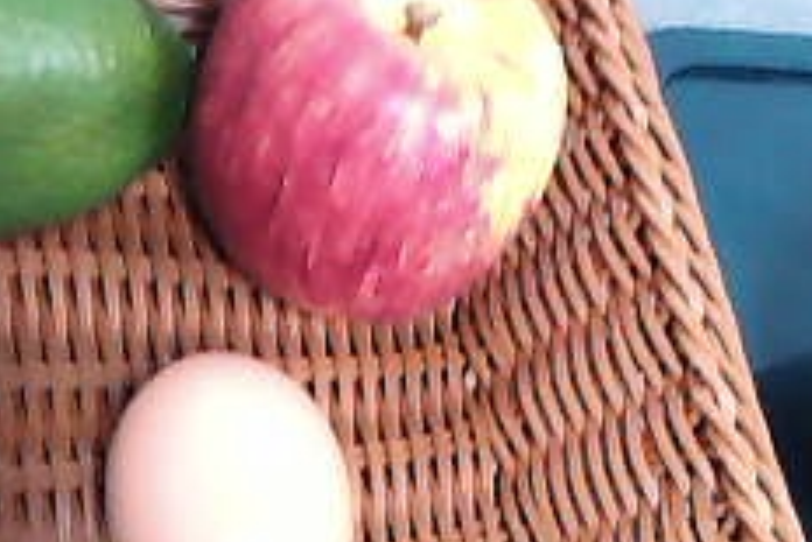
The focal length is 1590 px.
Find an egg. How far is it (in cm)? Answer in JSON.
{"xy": [225, 473], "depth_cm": 27.9}
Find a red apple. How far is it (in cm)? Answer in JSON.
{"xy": [379, 82], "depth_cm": 28.5}
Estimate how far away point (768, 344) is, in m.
0.403
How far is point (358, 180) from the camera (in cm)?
29.1
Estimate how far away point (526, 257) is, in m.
0.345
